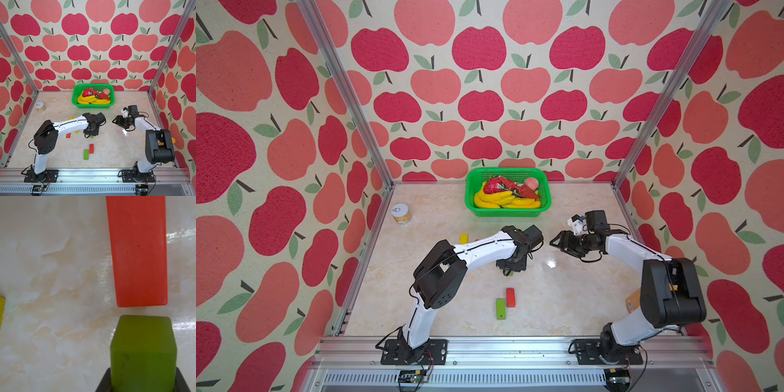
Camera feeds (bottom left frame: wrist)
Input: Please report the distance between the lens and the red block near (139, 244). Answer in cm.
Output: 8.3 cm
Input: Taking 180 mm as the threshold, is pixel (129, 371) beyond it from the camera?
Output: no
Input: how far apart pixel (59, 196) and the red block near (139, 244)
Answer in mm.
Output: 67 mm
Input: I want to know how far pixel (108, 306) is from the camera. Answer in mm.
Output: 130 mm
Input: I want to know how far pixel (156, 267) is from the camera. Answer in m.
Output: 0.084 m
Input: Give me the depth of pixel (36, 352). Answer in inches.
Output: 6.4 in
